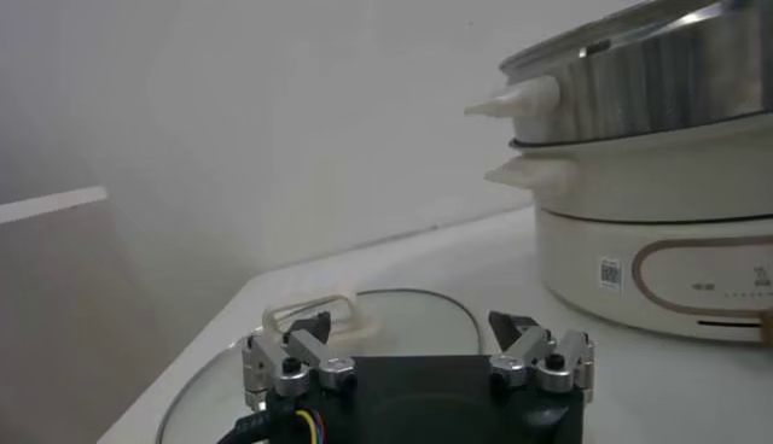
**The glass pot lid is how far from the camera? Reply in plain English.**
Approximately 16in.

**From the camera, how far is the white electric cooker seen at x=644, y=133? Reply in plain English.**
The white electric cooker seen at x=644, y=133 sits about 9in away.

